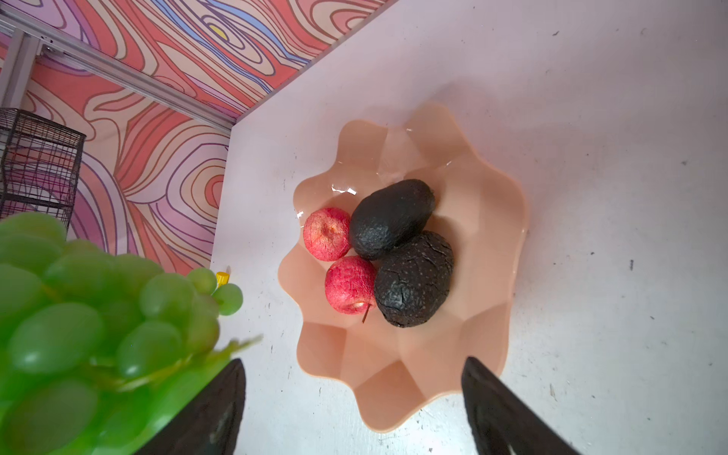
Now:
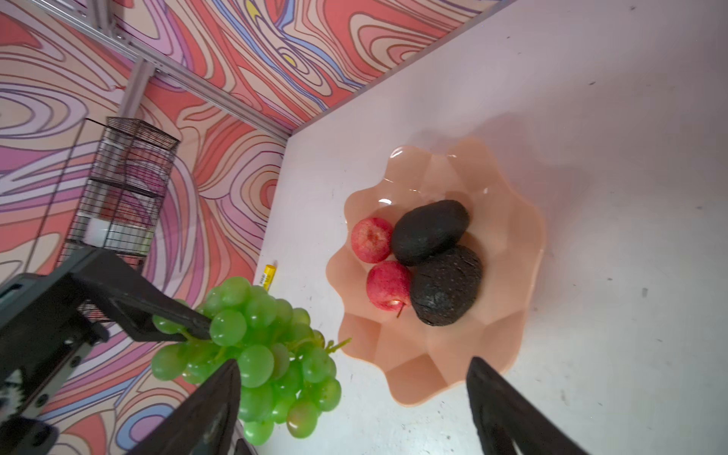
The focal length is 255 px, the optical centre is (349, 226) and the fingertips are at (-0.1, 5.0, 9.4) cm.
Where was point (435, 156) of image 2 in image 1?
[391, 130]
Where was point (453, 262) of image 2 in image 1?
[420, 251]
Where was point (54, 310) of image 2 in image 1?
out of view
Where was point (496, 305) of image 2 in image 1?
[473, 296]
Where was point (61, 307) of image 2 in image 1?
out of view
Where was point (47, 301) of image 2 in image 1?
out of view
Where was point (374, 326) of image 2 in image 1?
[338, 334]
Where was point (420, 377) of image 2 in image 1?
[394, 390]
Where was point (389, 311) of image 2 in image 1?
[354, 314]
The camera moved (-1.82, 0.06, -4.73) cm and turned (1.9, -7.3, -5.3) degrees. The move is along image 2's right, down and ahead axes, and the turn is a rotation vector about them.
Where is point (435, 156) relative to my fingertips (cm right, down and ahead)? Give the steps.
Match in image 1: (391, 130)
Lens distortion: small, but non-square pixels can throw off triangulation
Estimated depth ≈ 28.2 cm
Right of the camera ≈ 9.5 cm
Down from the camera ≈ -7.3 cm
Offset = (right, down, depth) − fingertips = (9.5, -7.3, 28.2) − (-0.1, 5.0, 9.4) = (9.6, -12.3, 18.8) cm
Between the fingers? no
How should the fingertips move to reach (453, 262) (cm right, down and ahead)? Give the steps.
Match in image 1: (420, 251)
Lens distortion: small
Without the rotation = (420, 251) rotated by (-1.9, 7.3, 5.3) degrees = (454, 269)
Disparity in y = 269 − 262 = 7 px, too small to triangulate
Estimated depth ≈ 24.4 cm
Right of the camera ≈ 10.0 cm
Down from the camera ≈ 3.2 cm
Offset = (right, down, depth) − fingertips = (10.0, 3.2, 24.4) − (-0.1, 5.0, 9.4) = (10.1, -1.8, 15.0) cm
Between the fingers? no
